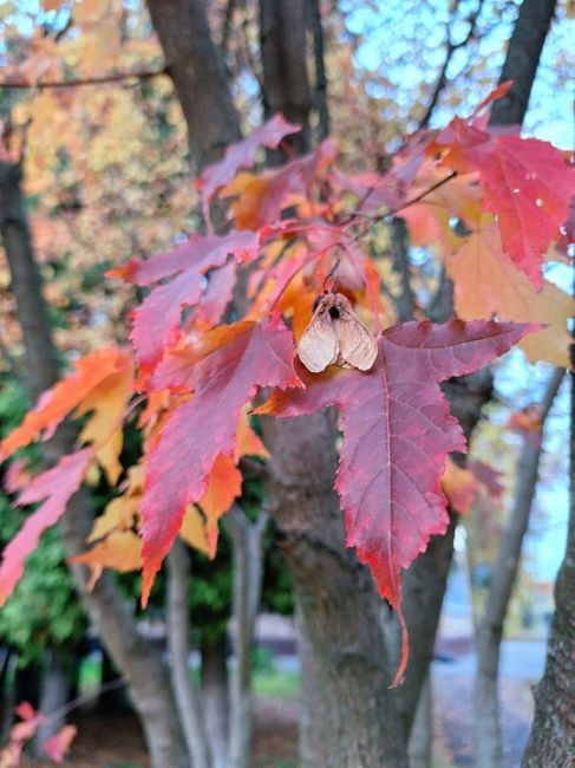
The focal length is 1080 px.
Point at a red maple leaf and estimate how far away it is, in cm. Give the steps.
Position in the image: (398, 437)
Endpoints: (398, 678), (426, 324)
Apparent size = sqrt((426 - 398)**2 + (678 - 324)**2) = 355 px
Physical size ~ 8.4 cm
Depth = focal length * physical size / apparent size = 1080 * 8.4 / 355 = 25.6 cm
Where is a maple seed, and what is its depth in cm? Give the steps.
Position in the image: (335, 337)
Endpoints: (313, 306), (361, 370)
Apparent size = sqrt((361 - 313)**2 + (370 - 306)**2) = 80 px
Physical size ~ 2.0 cm
Depth = focal length * physical size / apparent size = 1080 * 2.0 / 80 = 27.0 cm
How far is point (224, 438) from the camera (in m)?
0.259
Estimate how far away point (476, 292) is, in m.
0.340
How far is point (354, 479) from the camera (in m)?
0.253
